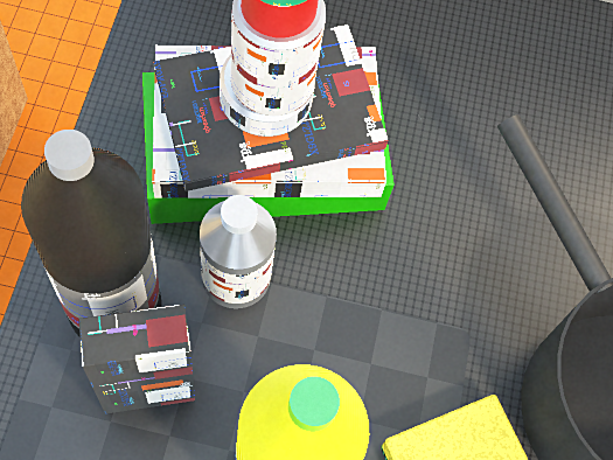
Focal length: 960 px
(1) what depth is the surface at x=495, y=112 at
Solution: I'd say 1.032 m.
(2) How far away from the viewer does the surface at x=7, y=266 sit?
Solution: I'd say 1.546 m.
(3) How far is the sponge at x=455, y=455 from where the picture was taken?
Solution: Depth: 0.849 m.
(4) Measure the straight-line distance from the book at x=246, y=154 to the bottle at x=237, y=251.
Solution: Around 0.100 m.
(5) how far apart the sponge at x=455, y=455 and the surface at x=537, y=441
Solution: That's roughly 0.081 m.
